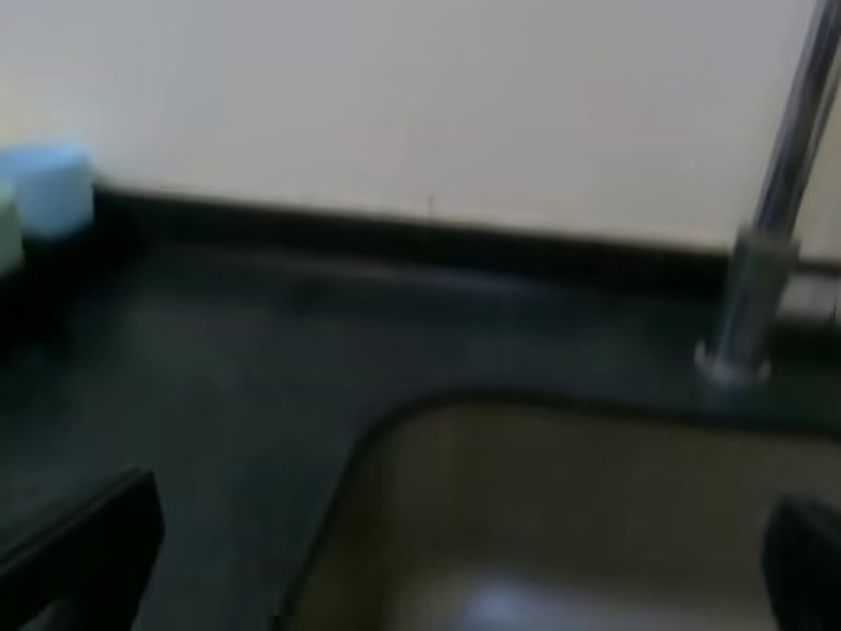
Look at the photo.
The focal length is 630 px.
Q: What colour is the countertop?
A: The countertop is very dark, close to black.
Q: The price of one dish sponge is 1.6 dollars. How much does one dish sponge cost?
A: 1.6 dollars
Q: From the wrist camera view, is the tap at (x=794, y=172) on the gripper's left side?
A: no
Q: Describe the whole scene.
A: A blurry, dimly lit view shows a dark countertop with a sink set into it and a metal tap standing behind the basin. A pale wall rises behind the counter, and a light blue object sits at the left edge. Dark gripper fingers poke in at the lower corners.
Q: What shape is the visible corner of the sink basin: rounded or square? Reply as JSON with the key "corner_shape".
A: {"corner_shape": "rounded"}
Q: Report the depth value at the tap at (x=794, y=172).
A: 34.6 centimetres
